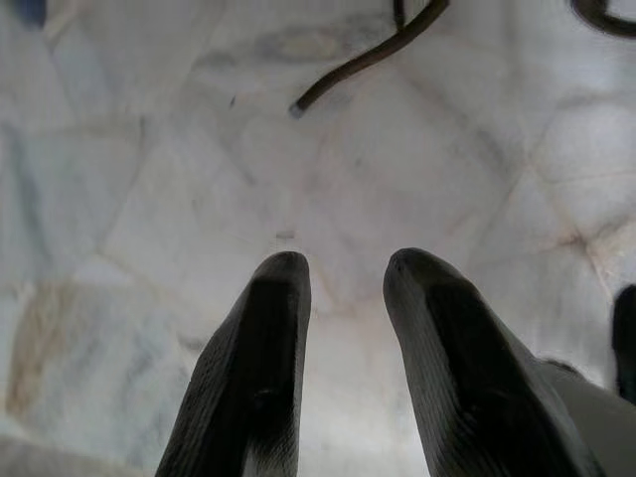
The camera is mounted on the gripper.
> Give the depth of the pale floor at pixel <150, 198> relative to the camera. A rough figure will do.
818 mm
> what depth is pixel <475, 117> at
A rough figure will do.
680 mm
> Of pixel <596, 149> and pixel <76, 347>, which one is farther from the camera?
Pixel <76, 347>
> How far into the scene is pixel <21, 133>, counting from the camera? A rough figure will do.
888 mm
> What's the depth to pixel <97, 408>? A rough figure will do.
799 mm
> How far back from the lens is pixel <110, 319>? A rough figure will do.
809 mm
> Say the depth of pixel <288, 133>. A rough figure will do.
771 mm
